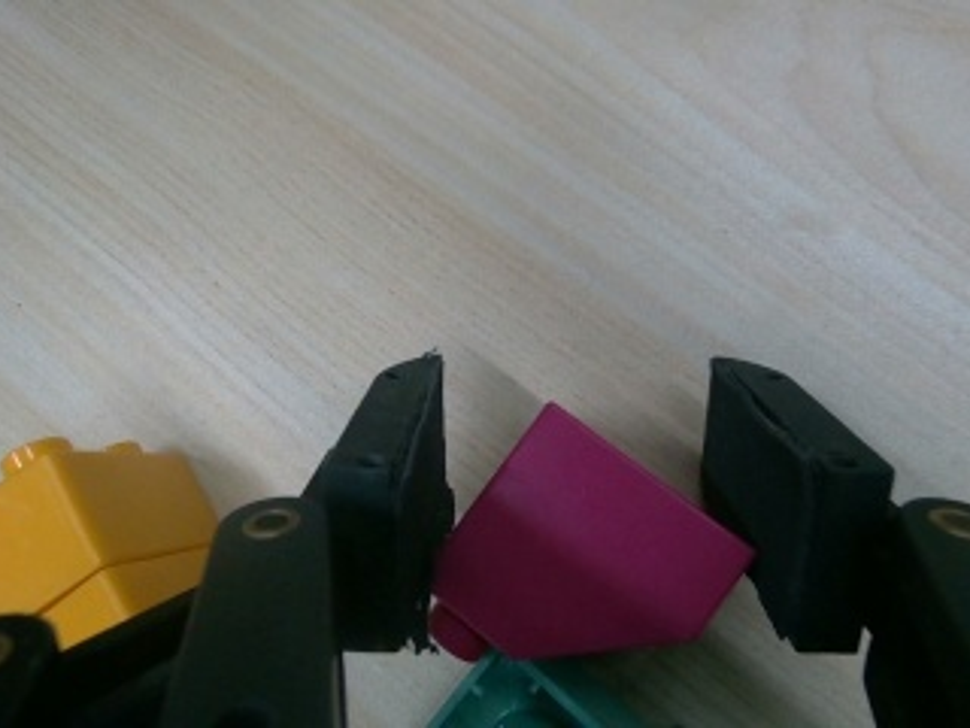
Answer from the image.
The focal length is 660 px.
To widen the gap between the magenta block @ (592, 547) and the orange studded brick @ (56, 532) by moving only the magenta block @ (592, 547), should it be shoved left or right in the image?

right

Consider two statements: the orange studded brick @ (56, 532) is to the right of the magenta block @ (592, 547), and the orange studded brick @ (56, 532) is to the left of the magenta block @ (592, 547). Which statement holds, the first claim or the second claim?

the second claim

